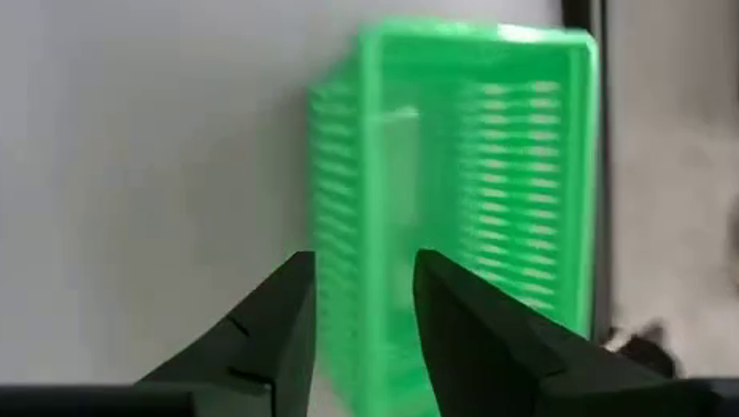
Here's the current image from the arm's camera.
Compute the norm of the vector from point (633, 284) to point (126, 2).
[A] 26.7cm [B] 38.4cm [C] 55.3cm
B
Which is farther out, point (485, 241) or point (156, 3)?
[A] point (485, 241) [B] point (156, 3)
A
I'm checking: point (358, 21) further than 48cm from the camera?
[A] No [B] Yes
A
Along the viewing direction, how far away is point (126, 2)?
[A] 16.9cm [B] 161.0cm [C] 75.9cm [D] 35.8cm
A
